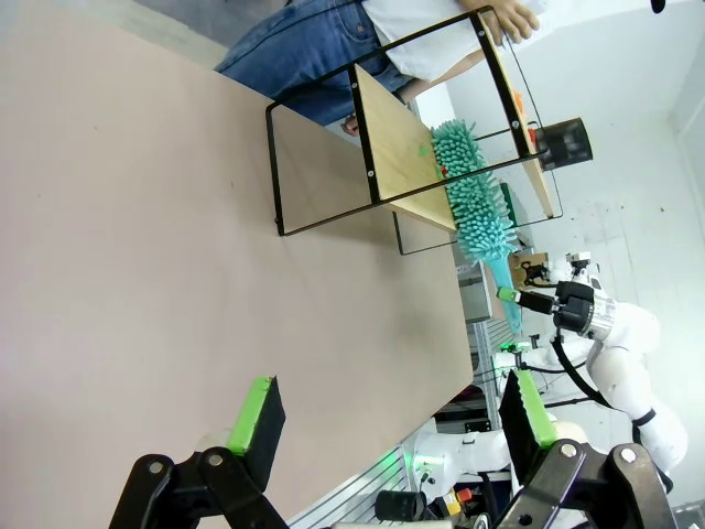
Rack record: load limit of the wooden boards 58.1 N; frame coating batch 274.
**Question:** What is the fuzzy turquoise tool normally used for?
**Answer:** It is normally used for dusting and cleaning surfaces.

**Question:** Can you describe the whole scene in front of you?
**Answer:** The view is tilted, with a large pale pinkish-beige tabletop filling the left side and your black gripper with green finger pads at the bottom. A small rack with a black metal frame and wooden boards holds a turquoise duster, and a person in jeans and a white top stands beside it. A white robot arm with a black gripper reaches towards the duster's handle, in front of white walls.

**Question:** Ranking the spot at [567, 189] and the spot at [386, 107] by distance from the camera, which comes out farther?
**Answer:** The spot at [567, 189] is the more distant one.

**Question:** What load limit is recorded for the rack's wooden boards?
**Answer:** 58.1 N

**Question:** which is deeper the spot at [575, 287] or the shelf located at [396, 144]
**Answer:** My answer is the spot at [575, 287].

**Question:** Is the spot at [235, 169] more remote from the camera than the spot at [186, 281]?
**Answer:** yes

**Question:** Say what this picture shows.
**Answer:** A gripper camera looks over a pale tabletop towards a small black-framed wooden shelf holding a turquoise duster, with a person and a white robot arm nearby.

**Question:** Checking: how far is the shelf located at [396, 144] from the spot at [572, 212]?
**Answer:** Just about 322.9 cm.

